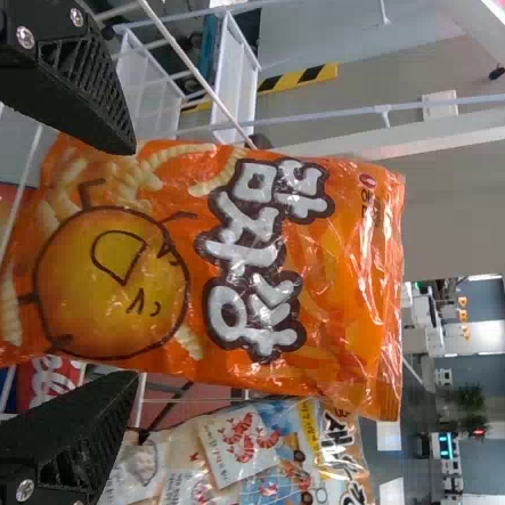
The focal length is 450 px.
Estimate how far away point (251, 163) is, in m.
0.267
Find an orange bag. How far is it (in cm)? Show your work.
Pixel: (217, 263)
Edges: (8, 250), (399, 292)
Apparent size = √((399 - 8)² + (292 - 250)²) = 393 px
Physical size ≈ 20.9 cm
Depth = focal length × physical size / apparent size = 450 × 20.9 / 393 = 23.9 cm
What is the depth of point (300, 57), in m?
1.925
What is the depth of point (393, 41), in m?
1.764
